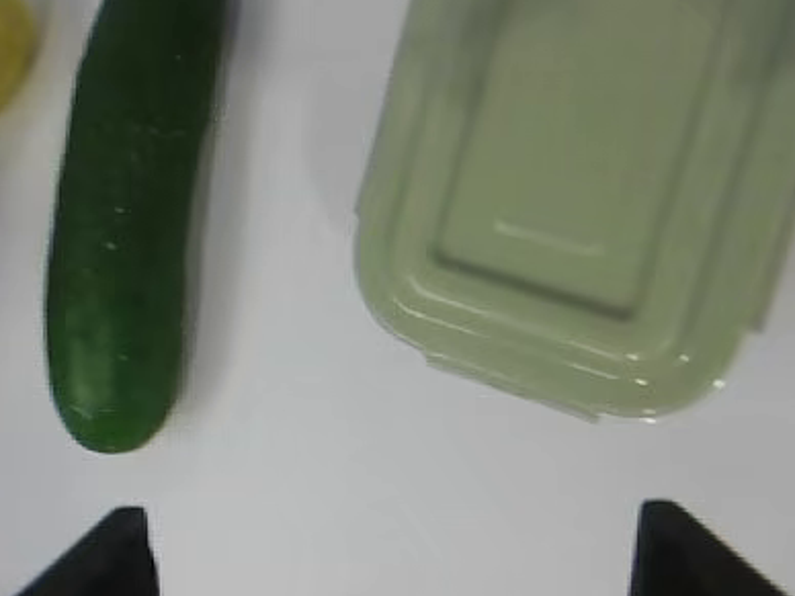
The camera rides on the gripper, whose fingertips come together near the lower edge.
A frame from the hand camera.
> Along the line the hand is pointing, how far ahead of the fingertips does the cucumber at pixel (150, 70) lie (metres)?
0.223 meters
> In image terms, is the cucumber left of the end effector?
yes
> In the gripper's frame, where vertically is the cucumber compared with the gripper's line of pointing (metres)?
up: 0.026 meters
